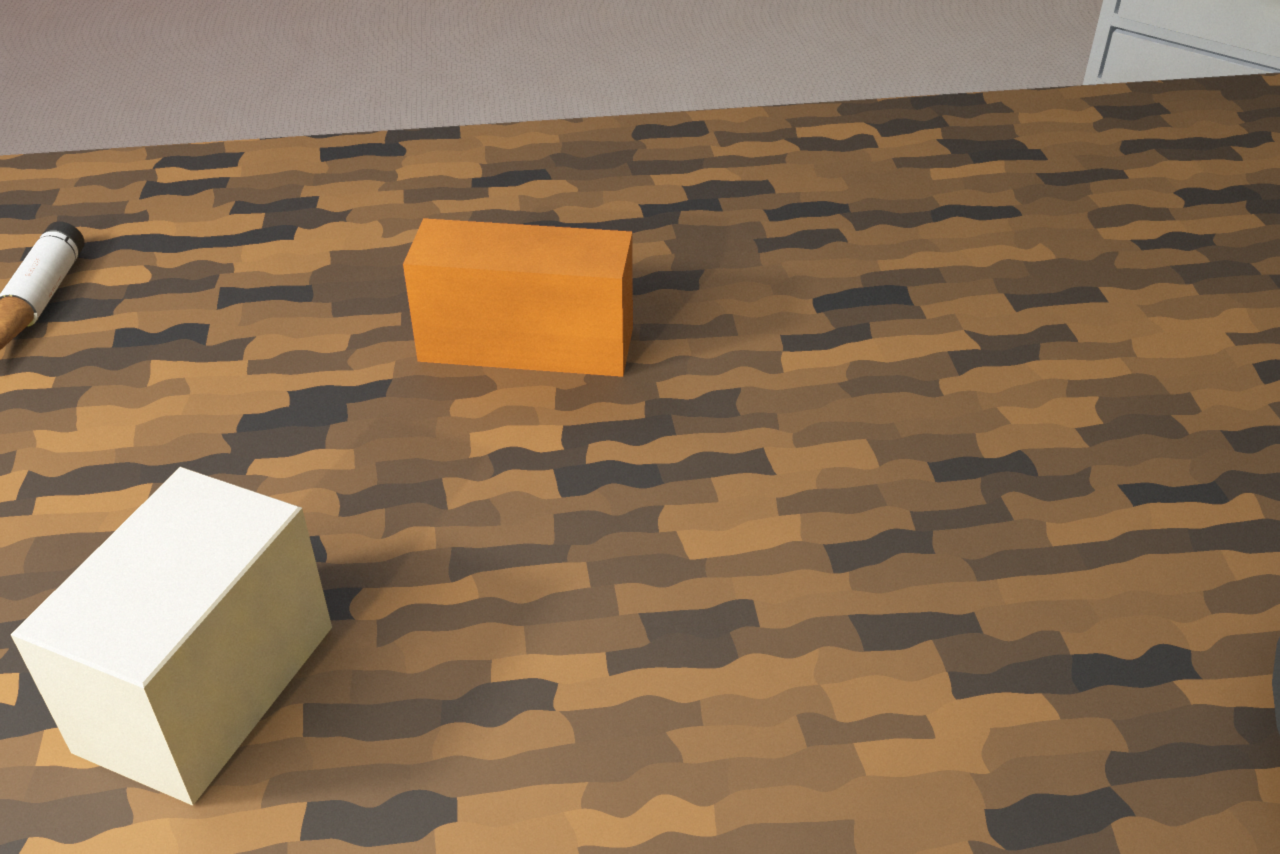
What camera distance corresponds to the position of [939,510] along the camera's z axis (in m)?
0.444

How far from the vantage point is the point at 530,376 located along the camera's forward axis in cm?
49.9

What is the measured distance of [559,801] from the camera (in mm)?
360

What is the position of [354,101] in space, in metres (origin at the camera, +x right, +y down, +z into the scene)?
(-0.458, -0.523, 2.082)

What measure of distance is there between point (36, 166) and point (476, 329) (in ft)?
0.890

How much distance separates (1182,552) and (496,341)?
254mm

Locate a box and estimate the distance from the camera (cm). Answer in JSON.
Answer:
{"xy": [178, 632], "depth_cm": 33.6}

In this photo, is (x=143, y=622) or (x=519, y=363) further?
(x=519, y=363)

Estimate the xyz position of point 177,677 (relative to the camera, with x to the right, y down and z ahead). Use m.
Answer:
(-0.120, 0.065, 0.336)

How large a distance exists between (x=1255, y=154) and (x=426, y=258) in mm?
406

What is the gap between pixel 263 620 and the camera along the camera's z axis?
367 millimetres

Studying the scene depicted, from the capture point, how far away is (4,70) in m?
2.165

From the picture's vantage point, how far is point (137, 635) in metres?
0.335

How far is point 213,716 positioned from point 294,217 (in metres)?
0.288

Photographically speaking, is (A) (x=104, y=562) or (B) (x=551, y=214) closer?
(A) (x=104, y=562)

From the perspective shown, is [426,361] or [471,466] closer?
[471,466]

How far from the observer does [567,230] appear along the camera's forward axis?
0.491 metres

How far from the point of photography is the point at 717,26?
228.4 centimetres
